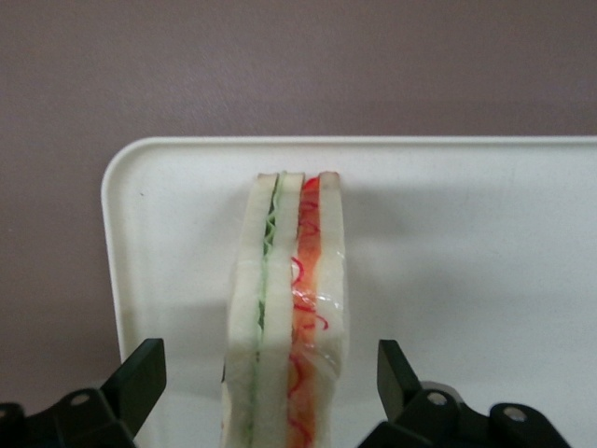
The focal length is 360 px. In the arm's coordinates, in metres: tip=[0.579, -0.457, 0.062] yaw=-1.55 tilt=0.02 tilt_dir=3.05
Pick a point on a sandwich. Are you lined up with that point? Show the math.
Sandwich: at (288, 327)
Spot straight below the gripper: (274, 344)
Gap right in the picture ≈ 0.008 m
Gap up in the picture ≈ 0.018 m
Picture right, in the arm's axes = (cos(yaw), sin(yaw)) = (cos(-1.55), sin(-1.55)) = (0.021, -1.000)
Picture up, in the arm's axes = (-sin(yaw), cos(yaw)) = (1.000, 0.021)
Move = gap right × picture right + gap up × picture up = 0.008 × (0.021, -1.000) + 0.018 × (1.000, 0.021) = (0.018, -0.008) m
Goal = tip + move = (0.579, -0.457) + (0.018, -0.008) = (0.597, -0.465) m
Distance to move = √(0.018² + (-0.008)²) = 0.01970 m
Lined up (within 0.02 m)? 0.01970 < 0.02, so yes
